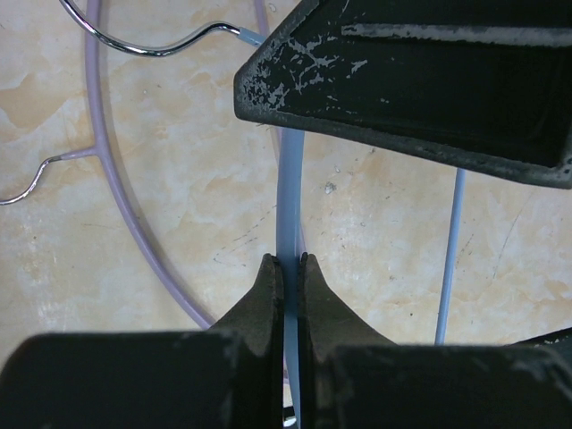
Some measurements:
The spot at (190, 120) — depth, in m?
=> ~0.257 m
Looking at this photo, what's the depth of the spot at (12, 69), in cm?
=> ~23.0 cm
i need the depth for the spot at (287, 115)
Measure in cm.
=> ~9.7 cm
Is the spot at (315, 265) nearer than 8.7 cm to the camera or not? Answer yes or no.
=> no
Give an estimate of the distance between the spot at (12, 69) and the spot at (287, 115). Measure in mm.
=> ~219 mm
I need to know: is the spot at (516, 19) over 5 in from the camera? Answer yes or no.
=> no
